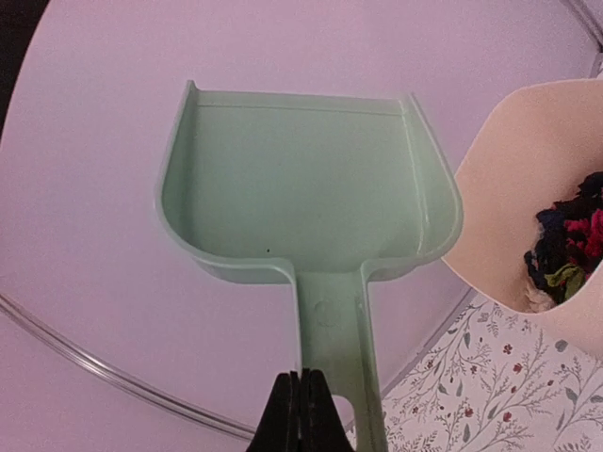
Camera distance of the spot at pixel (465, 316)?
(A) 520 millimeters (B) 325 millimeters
(A)
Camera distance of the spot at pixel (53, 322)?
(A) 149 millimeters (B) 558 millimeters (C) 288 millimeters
(B)
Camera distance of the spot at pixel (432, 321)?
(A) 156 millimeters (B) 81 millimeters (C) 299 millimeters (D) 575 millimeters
(D)
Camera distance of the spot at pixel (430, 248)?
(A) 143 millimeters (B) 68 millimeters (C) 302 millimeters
(A)
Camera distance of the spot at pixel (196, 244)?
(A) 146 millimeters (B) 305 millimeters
(A)
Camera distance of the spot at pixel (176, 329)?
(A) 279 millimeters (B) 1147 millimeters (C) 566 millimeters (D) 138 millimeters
(C)
